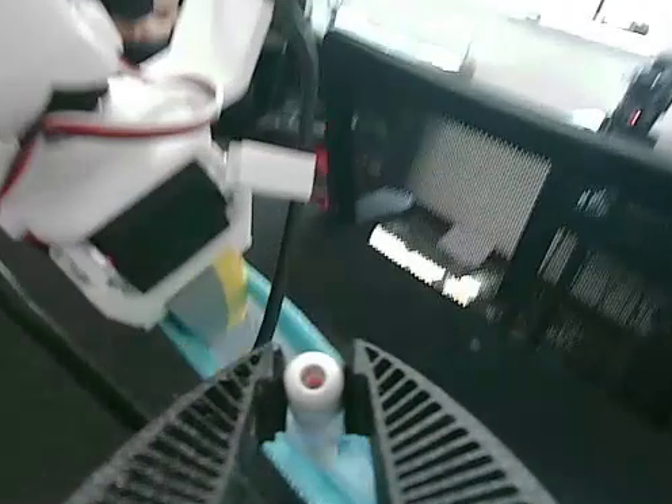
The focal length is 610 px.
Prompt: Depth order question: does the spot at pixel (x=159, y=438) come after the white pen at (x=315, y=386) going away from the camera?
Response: No.

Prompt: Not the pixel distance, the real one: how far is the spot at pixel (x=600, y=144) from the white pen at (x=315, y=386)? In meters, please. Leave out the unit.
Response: 0.388

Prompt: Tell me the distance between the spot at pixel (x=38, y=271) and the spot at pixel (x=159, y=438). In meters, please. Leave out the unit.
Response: 0.406

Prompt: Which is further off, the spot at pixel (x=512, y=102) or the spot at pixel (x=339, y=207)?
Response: spot at pixel (x=339, y=207)

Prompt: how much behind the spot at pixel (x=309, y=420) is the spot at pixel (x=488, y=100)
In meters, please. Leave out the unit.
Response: 0.355

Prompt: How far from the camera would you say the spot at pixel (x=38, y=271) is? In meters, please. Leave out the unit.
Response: 0.453

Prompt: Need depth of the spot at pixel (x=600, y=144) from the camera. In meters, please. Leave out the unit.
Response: 0.443

